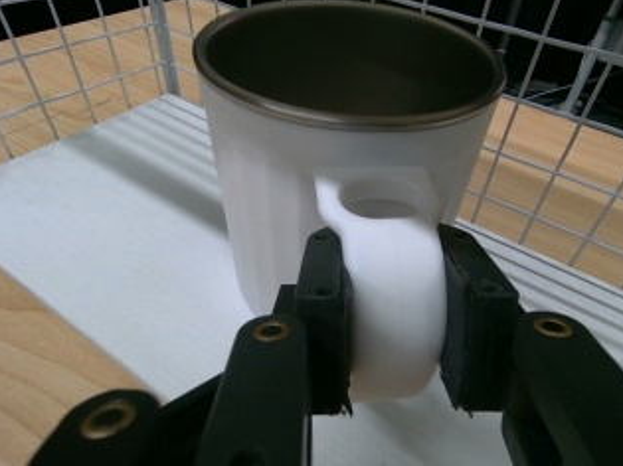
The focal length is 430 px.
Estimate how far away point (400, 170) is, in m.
0.088
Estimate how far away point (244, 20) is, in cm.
12.9
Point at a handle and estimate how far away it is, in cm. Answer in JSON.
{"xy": [394, 326], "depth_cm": 7.6}
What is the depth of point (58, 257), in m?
0.187
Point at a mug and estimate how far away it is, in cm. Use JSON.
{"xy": [351, 85], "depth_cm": 17.3}
